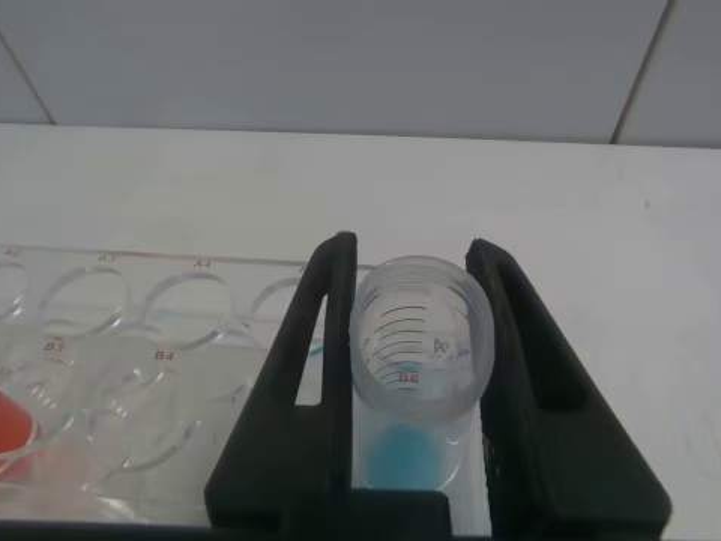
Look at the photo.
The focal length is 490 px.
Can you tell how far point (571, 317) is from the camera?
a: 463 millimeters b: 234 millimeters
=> b: 234 millimeters
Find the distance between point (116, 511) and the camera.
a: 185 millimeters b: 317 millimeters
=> a: 185 millimeters
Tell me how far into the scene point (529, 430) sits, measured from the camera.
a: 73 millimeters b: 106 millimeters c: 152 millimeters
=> a: 73 millimeters
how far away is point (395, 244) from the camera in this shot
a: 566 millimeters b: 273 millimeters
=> b: 273 millimeters
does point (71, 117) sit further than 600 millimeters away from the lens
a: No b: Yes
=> a: No
